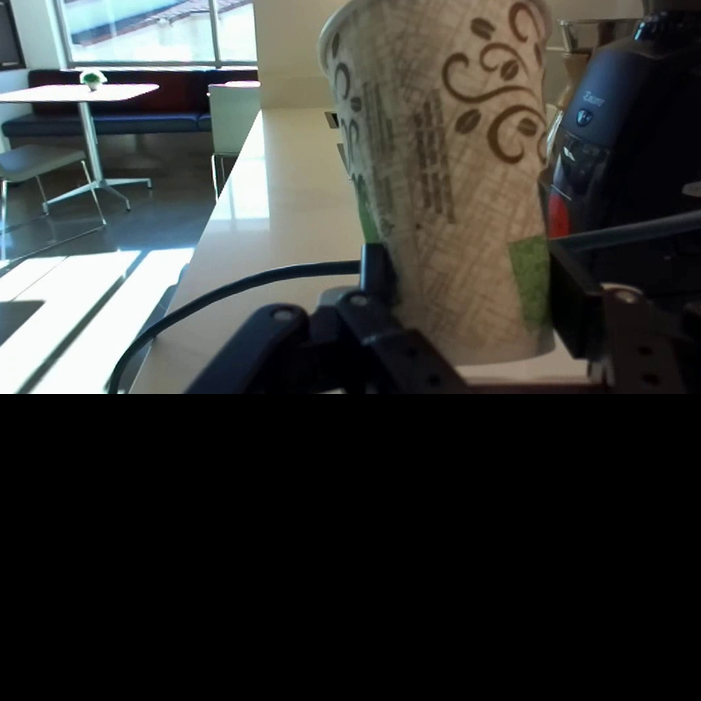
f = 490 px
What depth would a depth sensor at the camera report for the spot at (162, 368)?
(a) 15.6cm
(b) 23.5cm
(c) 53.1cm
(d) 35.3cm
(d)
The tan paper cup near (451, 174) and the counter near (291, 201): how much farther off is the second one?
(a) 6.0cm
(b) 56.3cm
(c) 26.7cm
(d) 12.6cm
(b)
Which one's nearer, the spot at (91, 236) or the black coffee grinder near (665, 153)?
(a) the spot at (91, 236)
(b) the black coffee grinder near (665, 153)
(b)
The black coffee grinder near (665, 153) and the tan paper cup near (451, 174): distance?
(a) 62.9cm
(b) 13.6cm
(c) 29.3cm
(c)
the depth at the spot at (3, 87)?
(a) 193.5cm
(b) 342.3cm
(b)
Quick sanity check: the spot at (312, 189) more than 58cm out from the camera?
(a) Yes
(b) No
(a)
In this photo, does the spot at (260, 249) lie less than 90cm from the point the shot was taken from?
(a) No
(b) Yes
(b)
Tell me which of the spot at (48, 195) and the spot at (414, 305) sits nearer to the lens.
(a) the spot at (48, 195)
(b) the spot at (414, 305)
(b)
